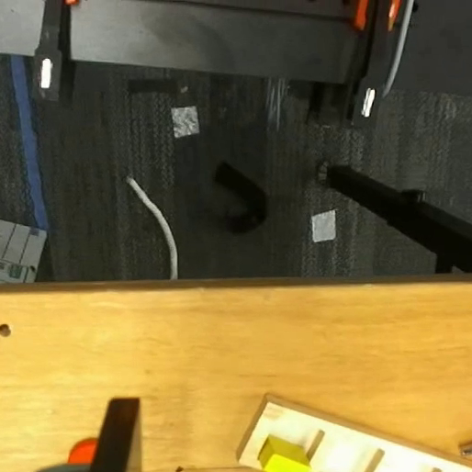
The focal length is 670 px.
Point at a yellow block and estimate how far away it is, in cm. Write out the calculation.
Location: (286, 460)
Endpoints: (259, 450), (310, 470)
Size in pixels = √((310 - 259)² + (470 - 450)²) = 55 px
Physical size ≈ 3.8 cm
Depth = focal length × physical size / size in pixels = 670 × 3.8 / 55 = 46.3 cm
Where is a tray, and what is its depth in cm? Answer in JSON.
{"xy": [286, 421], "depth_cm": 48.4}
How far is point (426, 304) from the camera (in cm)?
46.2
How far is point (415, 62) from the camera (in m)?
0.52
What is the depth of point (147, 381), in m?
0.47
